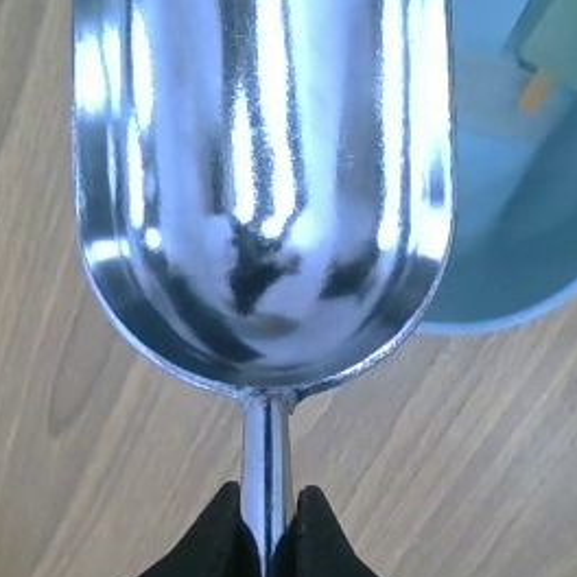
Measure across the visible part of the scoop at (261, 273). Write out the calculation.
Physical size ~ 5.2 cm
Endpoints: (88, 273), (440, 273)
Apparent size = 440 - 88 = 352 px
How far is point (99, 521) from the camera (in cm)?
29.2
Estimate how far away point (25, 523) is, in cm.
30.2
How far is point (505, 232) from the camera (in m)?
0.20
